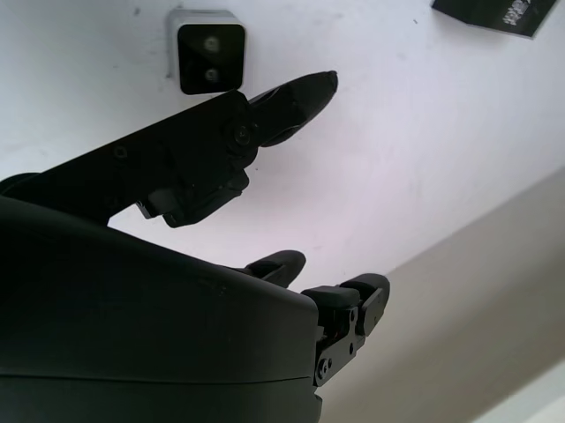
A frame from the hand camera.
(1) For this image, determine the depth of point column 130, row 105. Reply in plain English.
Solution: In this image, the depth of point column 130, row 105 is roughly 8.9 inches.
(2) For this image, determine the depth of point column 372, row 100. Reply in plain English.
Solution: In this image, the depth of point column 372, row 100 is roughly 12.1 inches.
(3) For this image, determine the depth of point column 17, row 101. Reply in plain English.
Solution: In this image, the depth of point column 17, row 101 is roughly 7.9 inches.
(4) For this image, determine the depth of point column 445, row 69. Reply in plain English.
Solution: In this image, the depth of point column 445, row 69 is roughly 12.2 inches.
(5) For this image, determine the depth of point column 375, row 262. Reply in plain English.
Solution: In this image, the depth of point column 375, row 262 is roughly 18.4 inches.
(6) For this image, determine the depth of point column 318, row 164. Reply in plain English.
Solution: In this image, the depth of point column 318, row 164 is roughly 12.5 inches.
